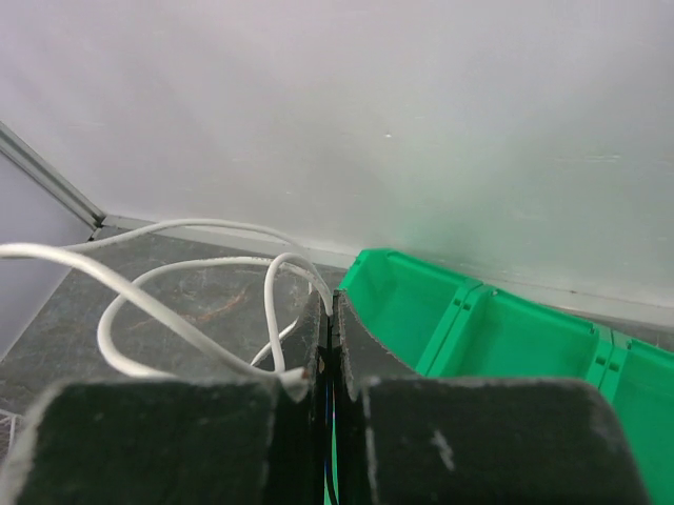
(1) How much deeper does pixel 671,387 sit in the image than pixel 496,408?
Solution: I'd say 12.8 inches.
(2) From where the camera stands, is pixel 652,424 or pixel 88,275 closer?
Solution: Should be pixel 652,424.
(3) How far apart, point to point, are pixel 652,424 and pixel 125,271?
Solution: I'd say 27.0 inches.
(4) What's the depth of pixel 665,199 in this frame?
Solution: It's roughly 12.6 inches from the lens.
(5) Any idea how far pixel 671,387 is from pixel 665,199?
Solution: Straight line: 6.6 inches.
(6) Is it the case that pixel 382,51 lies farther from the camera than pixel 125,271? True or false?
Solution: false
